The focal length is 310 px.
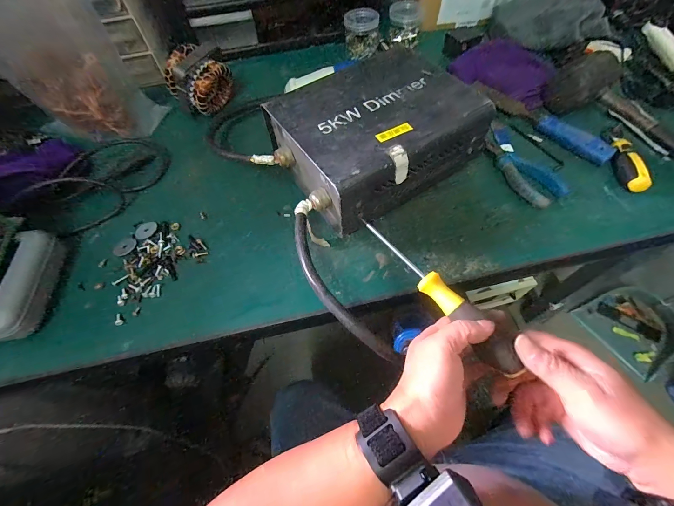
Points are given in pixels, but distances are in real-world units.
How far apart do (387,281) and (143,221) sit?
0.339 metres

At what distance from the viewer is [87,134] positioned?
19.76 inches

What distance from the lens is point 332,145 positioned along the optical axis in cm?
33.0

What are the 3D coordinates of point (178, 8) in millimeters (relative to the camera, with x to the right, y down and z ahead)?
(-278, -428, 539)

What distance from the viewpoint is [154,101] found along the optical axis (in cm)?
54.4

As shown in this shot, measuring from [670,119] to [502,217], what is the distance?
1.297 feet

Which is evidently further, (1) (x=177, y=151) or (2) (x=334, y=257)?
(1) (x=177, y=151)

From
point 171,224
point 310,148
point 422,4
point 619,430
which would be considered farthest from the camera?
point 422,4

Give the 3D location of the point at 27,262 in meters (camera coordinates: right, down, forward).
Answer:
(-0.358, 0.010, 0.356)

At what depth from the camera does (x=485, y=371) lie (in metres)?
0.282

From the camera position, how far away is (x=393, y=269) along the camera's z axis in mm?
367

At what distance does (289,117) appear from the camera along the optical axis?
35.7 centimetres

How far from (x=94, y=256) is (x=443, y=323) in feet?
1.401

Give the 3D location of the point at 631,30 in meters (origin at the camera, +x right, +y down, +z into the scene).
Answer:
(0.544, -0.410, 0.569)

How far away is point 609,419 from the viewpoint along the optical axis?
216 millimetres

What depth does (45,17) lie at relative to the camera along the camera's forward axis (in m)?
0.428

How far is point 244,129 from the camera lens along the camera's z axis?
0.497 m

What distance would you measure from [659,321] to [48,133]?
178.6 centimetres

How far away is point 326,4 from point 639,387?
1.503 meters

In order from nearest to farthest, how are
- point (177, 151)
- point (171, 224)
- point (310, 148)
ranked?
point (310, 148)
point (171, 224)
point (177, 151)

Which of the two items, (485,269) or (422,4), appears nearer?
(485,269)

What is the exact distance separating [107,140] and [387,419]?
583 millimetres

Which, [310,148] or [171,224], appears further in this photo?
[171,224]
